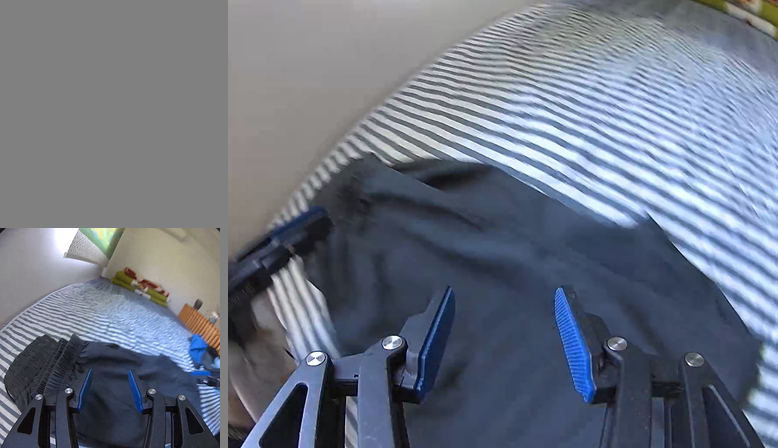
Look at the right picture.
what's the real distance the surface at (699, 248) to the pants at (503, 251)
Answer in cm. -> 18.5 cm.
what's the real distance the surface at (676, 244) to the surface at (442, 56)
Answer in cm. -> 58.3 cm.
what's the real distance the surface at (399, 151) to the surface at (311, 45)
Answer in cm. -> 31.0 cm.
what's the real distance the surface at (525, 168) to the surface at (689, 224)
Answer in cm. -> 18.7 cm.
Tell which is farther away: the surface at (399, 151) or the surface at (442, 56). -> The surface at (442, 56).
